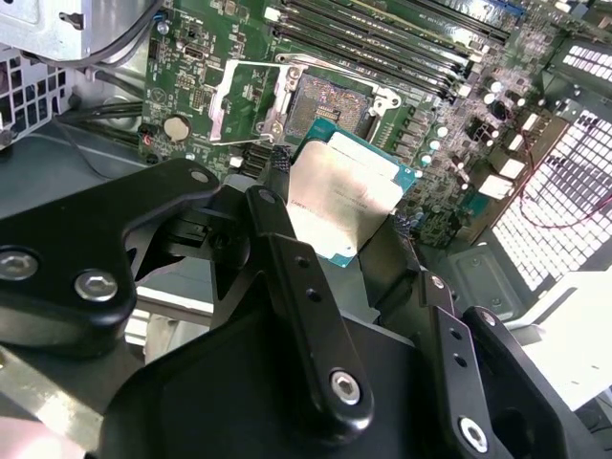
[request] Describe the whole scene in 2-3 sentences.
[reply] The view looks down into an open computer case with a green motherboard, long memory-style slots and some cables. Black gripper fingers with silver screws reach in from the bottom and hold a flat chip with a metal lid. Perforated metal panels are visible on the left and right sides.
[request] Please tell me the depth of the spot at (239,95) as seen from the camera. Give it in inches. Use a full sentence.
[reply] The distance between the lens and the spot at (239,95) is 11.8 in.
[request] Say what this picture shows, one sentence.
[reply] A black gripper holds a processor-like chip near an open socket on a green circuit board inside a computer chassis.
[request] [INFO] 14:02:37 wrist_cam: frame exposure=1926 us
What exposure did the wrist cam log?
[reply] 1926 us
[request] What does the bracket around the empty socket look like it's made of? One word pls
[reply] Metal
